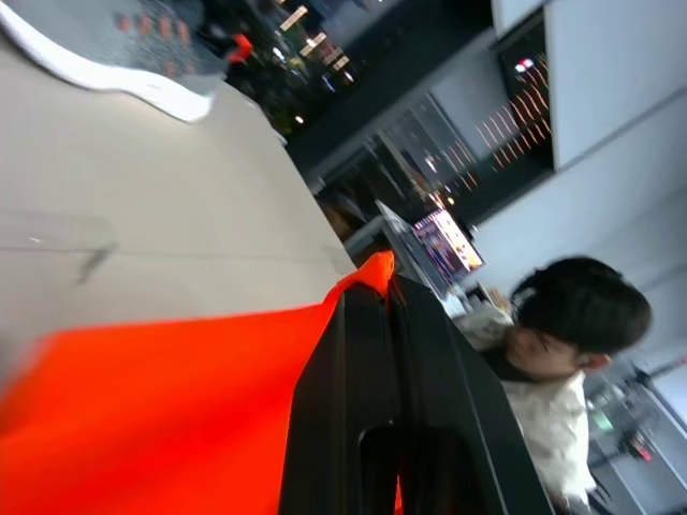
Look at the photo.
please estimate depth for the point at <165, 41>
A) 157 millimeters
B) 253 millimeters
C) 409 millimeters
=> C
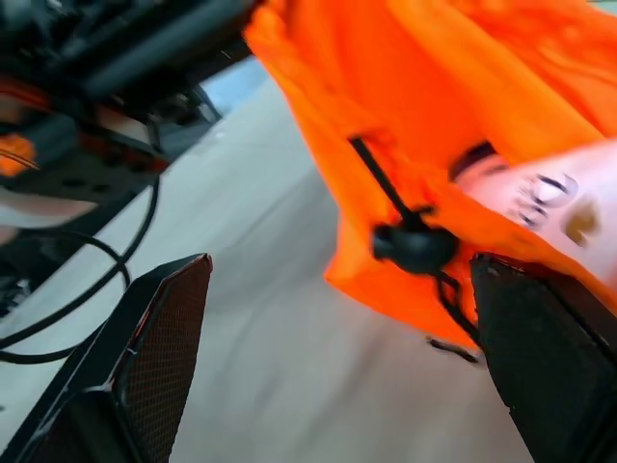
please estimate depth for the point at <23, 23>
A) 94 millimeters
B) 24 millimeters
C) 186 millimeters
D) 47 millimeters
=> A
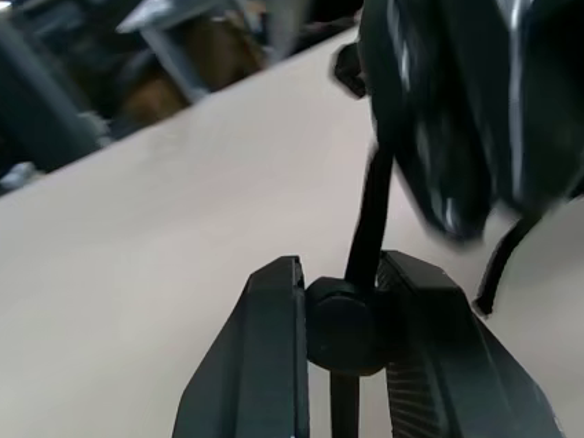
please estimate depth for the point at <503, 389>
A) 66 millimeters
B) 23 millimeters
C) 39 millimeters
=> A
